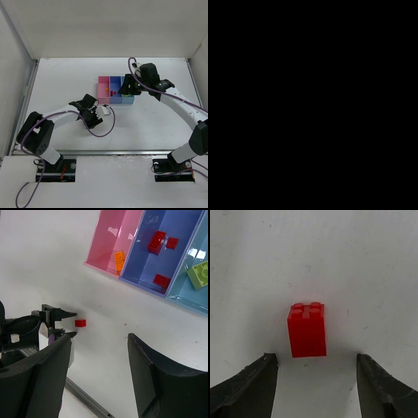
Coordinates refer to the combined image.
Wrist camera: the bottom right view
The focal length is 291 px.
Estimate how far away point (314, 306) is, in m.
0.133
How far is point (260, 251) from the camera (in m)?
0.126
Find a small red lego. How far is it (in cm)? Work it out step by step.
Pixel: (307, 330)
Endpoints: (305, 303), (308, 357)
Size in pixels = √((308 − 305)² + (357 − 303)²) = 54 px
Real size ≈ 2.5 cm
Distance from the camera = focal length × real size ÷ size in pixels = 291 × 2.5 ÷ 54 = 13.5 cm
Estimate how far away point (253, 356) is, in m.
0.150
